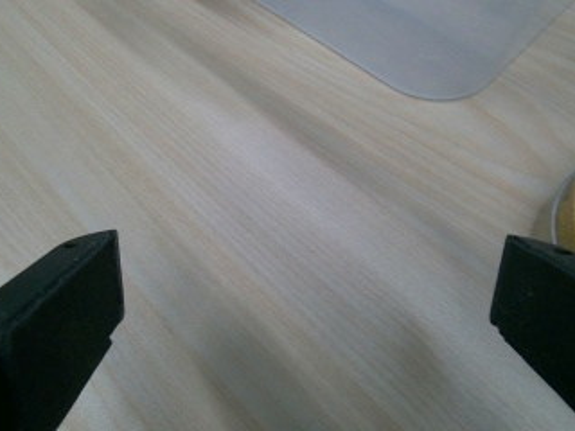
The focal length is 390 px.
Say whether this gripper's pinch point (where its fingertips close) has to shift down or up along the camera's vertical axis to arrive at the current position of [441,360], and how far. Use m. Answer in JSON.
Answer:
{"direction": "down", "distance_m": 0.035}

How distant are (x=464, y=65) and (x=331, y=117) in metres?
0.065

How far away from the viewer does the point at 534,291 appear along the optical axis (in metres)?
0.079

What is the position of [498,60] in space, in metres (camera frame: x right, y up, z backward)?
(0.091, 0.067, -0.173)

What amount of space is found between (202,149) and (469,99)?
0.363 ft

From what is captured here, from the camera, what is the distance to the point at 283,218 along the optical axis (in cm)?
13.9

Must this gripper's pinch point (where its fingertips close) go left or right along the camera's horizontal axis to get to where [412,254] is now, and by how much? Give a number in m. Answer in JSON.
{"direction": "right", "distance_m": 0.039}

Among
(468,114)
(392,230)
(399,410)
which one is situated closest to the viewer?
(399,410)

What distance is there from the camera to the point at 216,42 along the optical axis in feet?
0.585

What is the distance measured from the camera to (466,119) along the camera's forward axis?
159 millimetres

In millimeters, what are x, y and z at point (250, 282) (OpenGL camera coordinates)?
(-12, -22, -129)

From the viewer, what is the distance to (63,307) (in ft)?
0.210

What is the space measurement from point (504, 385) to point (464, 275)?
3.3 centimetres

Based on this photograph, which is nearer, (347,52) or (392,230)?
(392,230)

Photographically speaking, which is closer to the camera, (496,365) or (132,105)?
(496,365)

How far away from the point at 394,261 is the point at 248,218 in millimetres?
52

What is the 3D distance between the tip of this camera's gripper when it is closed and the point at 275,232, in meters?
0.025

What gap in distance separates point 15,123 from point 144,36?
6.9cm

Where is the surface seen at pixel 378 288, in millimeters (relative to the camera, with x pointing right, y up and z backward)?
(29, -24, -128)

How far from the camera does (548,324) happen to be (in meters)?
0.076

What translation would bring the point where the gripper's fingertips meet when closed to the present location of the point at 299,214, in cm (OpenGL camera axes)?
(0.1, 0.9, -2.7)

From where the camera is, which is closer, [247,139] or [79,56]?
[247,139]

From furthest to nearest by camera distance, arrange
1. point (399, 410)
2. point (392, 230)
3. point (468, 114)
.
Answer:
point (468, 114) → point (392, 230) → point (399, 410)

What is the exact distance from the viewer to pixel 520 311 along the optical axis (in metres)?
0.083

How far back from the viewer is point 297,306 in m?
0.126

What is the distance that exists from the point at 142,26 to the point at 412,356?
0.183 metres

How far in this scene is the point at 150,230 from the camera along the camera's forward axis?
0.137 meters
